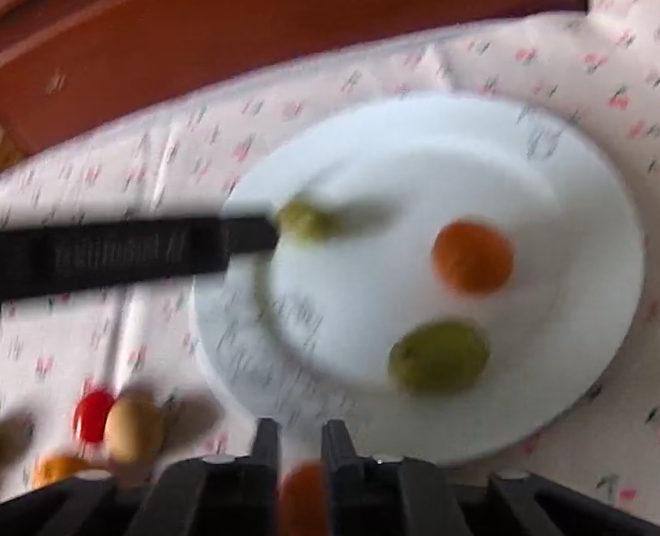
Question: At what distance from the camera does the point at (367, 1) appear (millimeters)? Tell me briefly.
Answer: Somewhere near 339 millimetres.

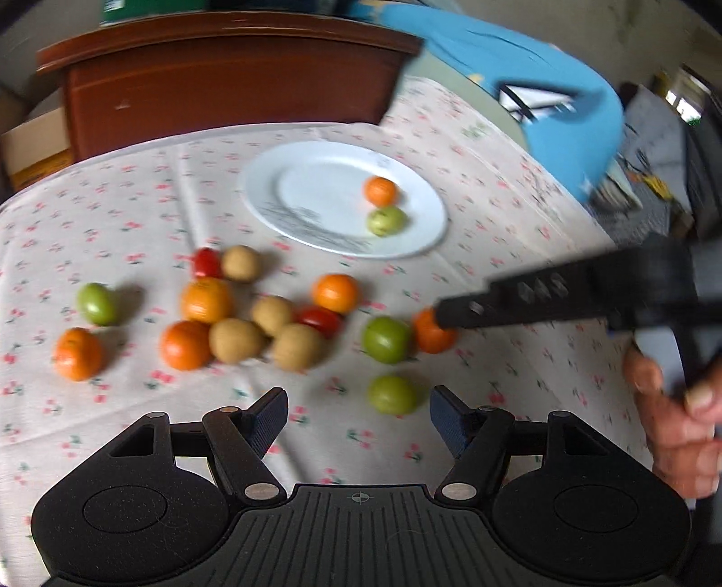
Question: At what distance from the camera does the point at (372, 519) appear (millimeters)? Tell me briefly.
Answer: Somewhere near 53 millimetres.

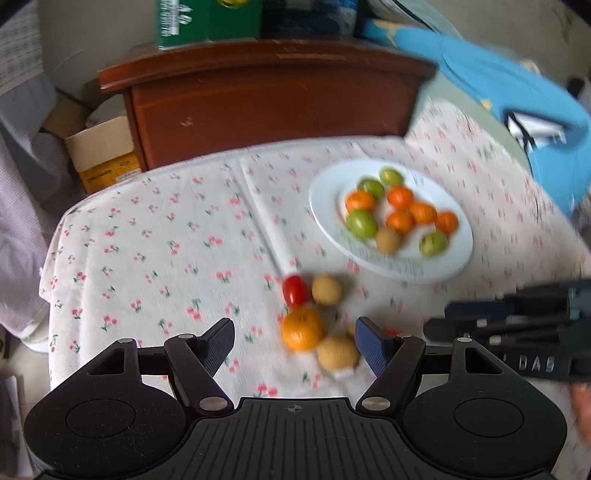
Question: At what distance from the camera does the point at (275, 330) appear (millimeters)? Tell me briefly.
Answer: Somewhere near 213 millimetres.

